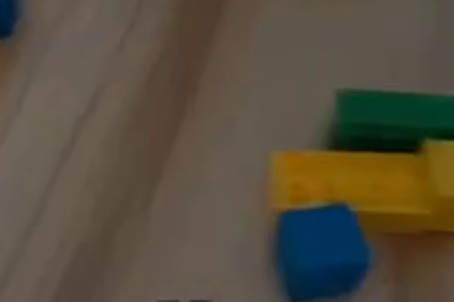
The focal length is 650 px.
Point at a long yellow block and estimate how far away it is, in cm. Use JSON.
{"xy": [377, 181], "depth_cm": 28.0}
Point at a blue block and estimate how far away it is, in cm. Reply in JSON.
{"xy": [323, 249], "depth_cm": 25.6}
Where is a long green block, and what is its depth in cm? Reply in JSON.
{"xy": [387, 120], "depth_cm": 28.4}
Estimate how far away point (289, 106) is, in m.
0.332
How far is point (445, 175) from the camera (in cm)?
26.9
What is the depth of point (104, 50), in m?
0.361
